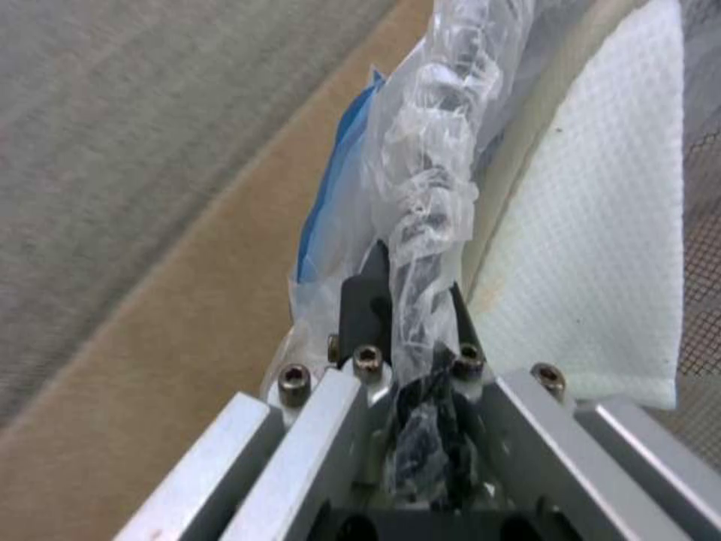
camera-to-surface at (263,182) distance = 0.483 m
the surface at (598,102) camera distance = 0.144 m
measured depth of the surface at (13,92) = 0.463 m
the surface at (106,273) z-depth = 0.412 m
